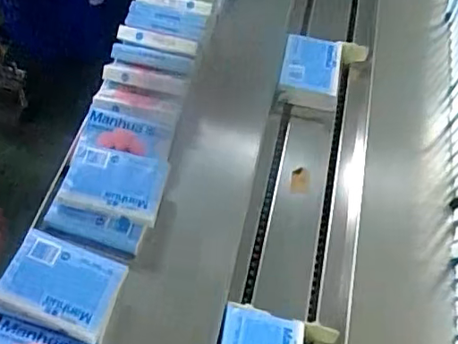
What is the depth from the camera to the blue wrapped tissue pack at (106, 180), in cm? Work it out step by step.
Edges: (67, 170), (162, 195)
Physical span parallel to the image plane ≈ 12.1 cm
Span in the image = √((162 - 67)² + (195 - 170)²) = 98 px
Focal length ≈ 560 px
Distance = focal length × physical span / span in the image = 560 × 12.1 / 98 = 69.1 cm
